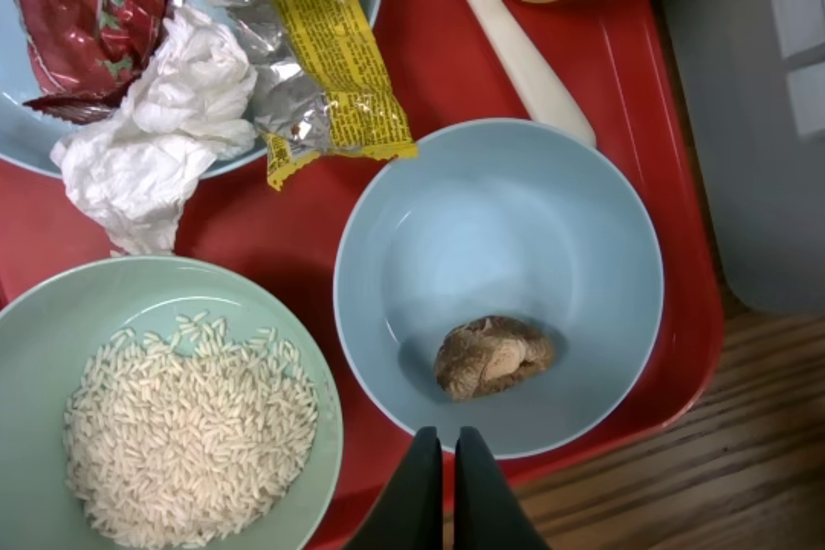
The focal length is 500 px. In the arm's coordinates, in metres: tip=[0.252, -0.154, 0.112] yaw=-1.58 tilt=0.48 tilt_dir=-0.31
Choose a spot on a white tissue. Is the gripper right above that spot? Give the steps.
White tissue: at (135, 159)
Where the gripper would land: (408, 355)
Offset right in the picture ≈ -0.095 m
Offset up in the picture ≈ 0.071 m
Picture right, in the arm's axes = (cos(yaw), sin(yaw)) = (cos(-1.58), sin(-1.58)) = (-0.009, -1.000)
Picture up, in the arm's axes = (-sin(yaw), cos(yaw)) = (1.000, -0.009)
Move = offset right × picture right + offset up × picture up = -0.095 × (-0.009, -1.000) + 0.071 × (1.000, -0.009) = (0.072, 0.094) m
New position = tip + move = (0.252, -0.154) + (0.072, 0.094) = (0.324, -0.060) m
Distance to move = √(0.072² + 0.094²) = 0.118 m
Lined up (within 0.02 m)? 0.118 ≥ 0.02, so no
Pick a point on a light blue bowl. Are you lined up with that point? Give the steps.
Light blue bowl: at (501, 228)
Where the gripper would land: (408, 355)
Offset right in the picture ≈ 0.041 m
Offset up in the picture ≈ 0.054 m
Picture right, in the arm's axes = (cos(yaw), sin(yaw)) = (cos(-1.58), sin(-1.58)) = (-0.009, -1.000)
Picture up, in the arm's axes = (-sin(yaw), cos(yaw)) = (1.000, -0.009)
Move = offset right × picture right + offset up × picture up = 0.041 × (-0.009, -1.000) + 0.054 × (1.000, -0.009) = (0.054, -0.041) m
New position = tip + move = (0.252, -0.154) + (0.054, -0.041) = (0.306, -0.195) m
Distance to move = √(0.054² + (-0.041)²) = 0.068 m
Lined up (within 0.02 m)? 0.068 ≥ 0.02, so no
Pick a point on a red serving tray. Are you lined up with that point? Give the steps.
Red serving tray: at (257, 229)
Where the gripper would land: (408, 355)
Offset right in the picture ≈ -0.062 m
Offset up in the picture ≈ 0.051 m
Picture right, in the arm's axes = (cos(yaw), sin(yaw)) = (cos(-1.58), sin(-1.58)) = (-0.009, -1.000)
Picture up, in the arm's axes = (-sin(yaw), cos(yaw)) = (1.000, -0.009)
Move = offset right × picture right + offset up × picture up = -0.062 × (-0.009, -1.000) + 0.051 × (1.000, -0.009) = (0.052, 0.062) m
New position = tip + move = (0.252, -0.154) + (0.052, 0.062) = (0.304, -0.092) m
Distance to move = √(0.052² + 0.062²) = 0.081 m
Lined up (within 0.02 m)? 0.081 ≥ 0.02, so no
